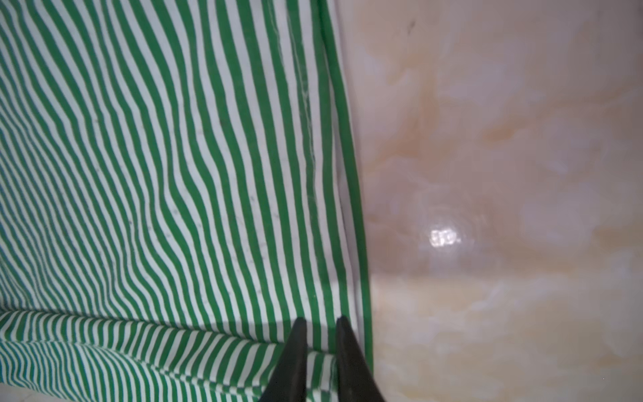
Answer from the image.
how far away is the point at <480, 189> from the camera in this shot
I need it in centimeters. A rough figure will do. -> About 9 centimeters.
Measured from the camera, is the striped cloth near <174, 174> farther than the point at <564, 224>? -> Yep.
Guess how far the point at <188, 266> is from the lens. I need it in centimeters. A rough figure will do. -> About 14 centimeters.
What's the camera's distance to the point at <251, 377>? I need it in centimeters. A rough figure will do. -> About 13 centimeters.
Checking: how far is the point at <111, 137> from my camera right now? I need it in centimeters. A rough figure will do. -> About 12 centimeters.
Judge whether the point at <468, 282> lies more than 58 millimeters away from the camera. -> Yep.
